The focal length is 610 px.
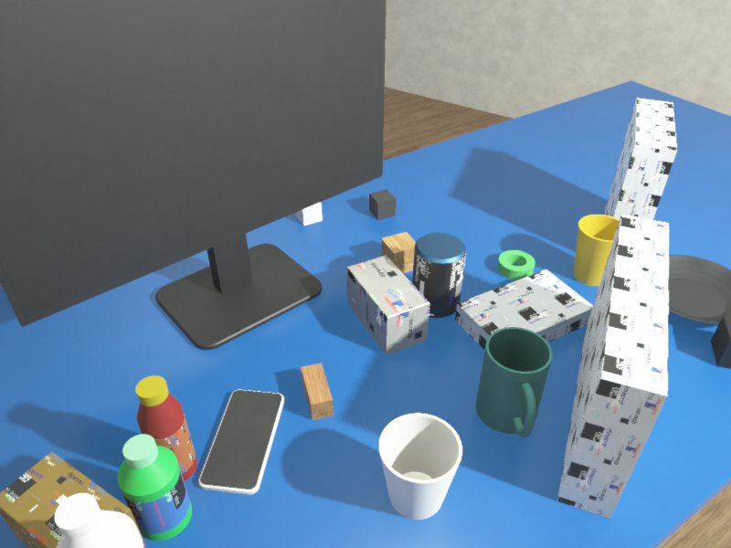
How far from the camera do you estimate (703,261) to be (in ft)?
3.23

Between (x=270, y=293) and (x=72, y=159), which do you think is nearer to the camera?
(x=72, y=159)

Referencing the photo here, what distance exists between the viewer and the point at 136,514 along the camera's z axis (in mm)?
611

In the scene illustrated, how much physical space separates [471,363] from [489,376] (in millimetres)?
125

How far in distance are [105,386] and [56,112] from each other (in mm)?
358

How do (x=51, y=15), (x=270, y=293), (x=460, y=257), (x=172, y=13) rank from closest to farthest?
(x=51, y=15)
(x=172, y=13)
(x=460, y=257)
(x=270, y=293)

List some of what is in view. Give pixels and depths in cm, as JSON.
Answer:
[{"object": "box", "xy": [525, 309], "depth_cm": 87.6}, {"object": "bottle", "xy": [165, 422], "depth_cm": 63.2}, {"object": "cup", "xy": [419, 459], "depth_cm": 68.9}]

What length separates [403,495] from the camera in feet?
2.04

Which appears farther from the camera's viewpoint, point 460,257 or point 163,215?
point 460,257

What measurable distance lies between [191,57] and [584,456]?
0.62 m

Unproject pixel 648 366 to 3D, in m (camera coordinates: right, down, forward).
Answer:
(0.261, 0.085, 0.560)

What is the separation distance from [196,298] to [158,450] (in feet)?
1.19

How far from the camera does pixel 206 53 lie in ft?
2.38

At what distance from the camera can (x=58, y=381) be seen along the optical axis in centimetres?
81.2

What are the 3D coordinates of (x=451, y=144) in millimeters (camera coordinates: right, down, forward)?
(194, -291, 1368)

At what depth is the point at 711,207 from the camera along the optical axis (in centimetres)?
115.8

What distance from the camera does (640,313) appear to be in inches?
24.33

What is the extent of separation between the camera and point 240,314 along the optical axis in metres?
0.90
